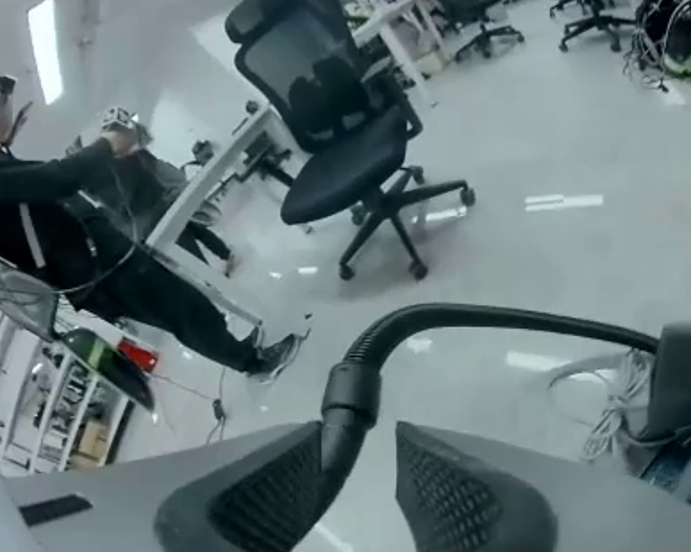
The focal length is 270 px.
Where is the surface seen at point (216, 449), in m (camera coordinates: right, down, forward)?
(-0.044, 0.058, 0.077)

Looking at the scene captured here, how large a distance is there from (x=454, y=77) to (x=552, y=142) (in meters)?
1.53

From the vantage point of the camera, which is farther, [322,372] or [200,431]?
[200,431]

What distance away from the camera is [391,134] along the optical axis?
77.1cm

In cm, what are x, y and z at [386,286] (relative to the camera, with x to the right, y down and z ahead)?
(16.3, 4.2, 106.8)

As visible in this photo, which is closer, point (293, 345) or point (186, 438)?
point (293, 345)

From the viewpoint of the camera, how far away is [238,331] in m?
1.70

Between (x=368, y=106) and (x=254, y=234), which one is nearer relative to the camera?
(x=368, y=106)

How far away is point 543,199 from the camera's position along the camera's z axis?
31.75 inches

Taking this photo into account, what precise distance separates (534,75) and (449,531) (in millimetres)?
2118

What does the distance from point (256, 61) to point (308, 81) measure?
0.26 meters

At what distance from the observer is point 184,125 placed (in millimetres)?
3892

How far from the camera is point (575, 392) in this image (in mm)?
465

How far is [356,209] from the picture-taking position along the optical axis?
1.44m

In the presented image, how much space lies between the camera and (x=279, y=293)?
163.1cm

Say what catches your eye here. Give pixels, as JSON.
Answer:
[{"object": "black hose", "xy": [500, 320]}]

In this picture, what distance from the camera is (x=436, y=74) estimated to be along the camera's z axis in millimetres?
2275

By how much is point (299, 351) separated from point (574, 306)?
41.58 inches
